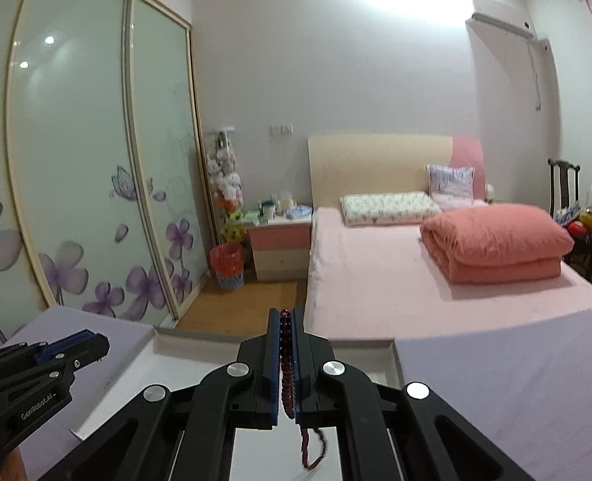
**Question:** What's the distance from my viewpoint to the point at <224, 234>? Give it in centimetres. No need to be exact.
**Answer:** Approx. 207 centimeters.

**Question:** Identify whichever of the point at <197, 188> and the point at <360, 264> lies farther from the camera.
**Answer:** The point at <197, 188>.

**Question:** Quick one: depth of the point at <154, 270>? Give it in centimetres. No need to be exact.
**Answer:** Approx. 145 centimeters.

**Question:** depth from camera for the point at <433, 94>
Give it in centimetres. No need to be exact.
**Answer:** Approx. 172 centimeters.

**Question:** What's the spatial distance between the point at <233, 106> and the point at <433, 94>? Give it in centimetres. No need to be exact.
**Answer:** Approx. 160 centimeters.

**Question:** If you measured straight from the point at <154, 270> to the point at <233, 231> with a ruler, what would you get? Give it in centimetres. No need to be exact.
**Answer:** Approx. 72 centimeters.

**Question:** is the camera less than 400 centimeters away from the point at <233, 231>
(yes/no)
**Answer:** Yes.

